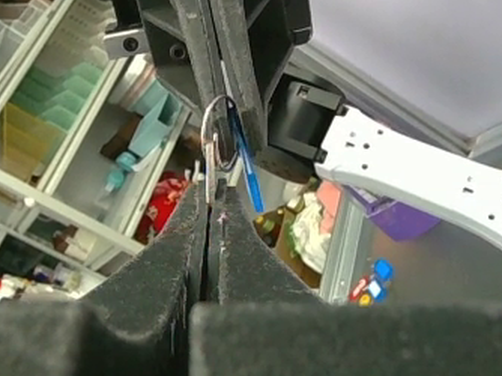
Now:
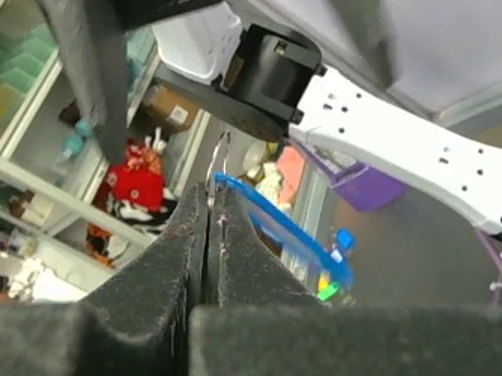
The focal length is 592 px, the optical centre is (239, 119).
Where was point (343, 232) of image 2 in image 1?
[381, 262]
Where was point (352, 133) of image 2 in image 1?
[375, 168]
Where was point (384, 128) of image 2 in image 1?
[410, 157]
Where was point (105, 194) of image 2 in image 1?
[146, 228]
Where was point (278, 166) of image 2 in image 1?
[318, 196]
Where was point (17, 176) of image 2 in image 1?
[60, 211]
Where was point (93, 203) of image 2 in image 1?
[134, 237]
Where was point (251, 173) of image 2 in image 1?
[292, 204]
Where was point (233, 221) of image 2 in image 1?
on the gripper
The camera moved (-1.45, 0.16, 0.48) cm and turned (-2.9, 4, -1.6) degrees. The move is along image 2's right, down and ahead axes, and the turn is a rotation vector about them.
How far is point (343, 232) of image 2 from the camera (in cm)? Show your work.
Same point in image 1: (381, 262)
Lens distortion: small
With the camera's turn undone = (381, 262) rotated by (2.9, -4, 1.6) degrees = (333, 232)
Shift in x = 333 − 343 = -10 px
Pixels from centre = 333 − 239 = 94 px
Depth = (focal length × move right − pixels from centre × move ahead) / shift = (592 × (-1.45) − 94 × 0.48) / (-10) = (-858.4 − 45.12) / (-10) = -903.52 / (-10) = 90.4 cm
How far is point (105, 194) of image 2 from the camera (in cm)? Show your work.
Same point in image 1: (146, 228)
Lens distortion: small
With the camera's turn undone = (146, 228) rotated by (2.9, -4, 1.6) degrees = (101, 195)
Shift in x = 101 − 105 = -4 px, too small to triangulate
Estimated depth ≈ 217.8 cm
